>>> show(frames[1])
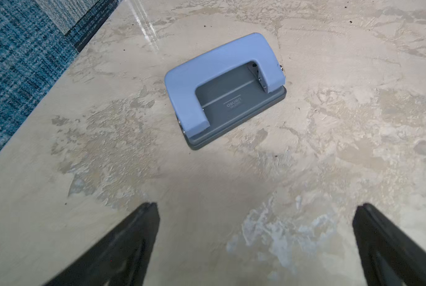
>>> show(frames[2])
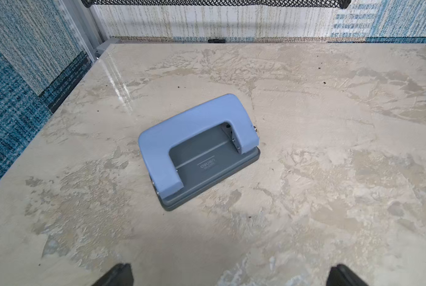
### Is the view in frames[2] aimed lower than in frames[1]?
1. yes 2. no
2

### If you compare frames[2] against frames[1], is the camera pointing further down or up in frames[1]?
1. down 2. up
1

